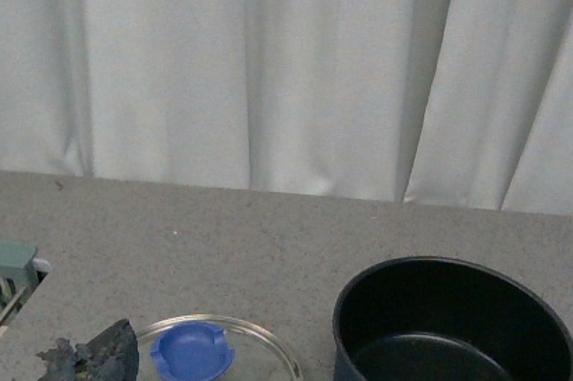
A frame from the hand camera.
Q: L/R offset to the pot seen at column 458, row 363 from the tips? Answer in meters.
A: right 0.113
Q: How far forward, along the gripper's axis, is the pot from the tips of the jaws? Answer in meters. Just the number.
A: 0.278
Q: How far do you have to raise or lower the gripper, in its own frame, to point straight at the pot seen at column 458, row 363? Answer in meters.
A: down 0.262
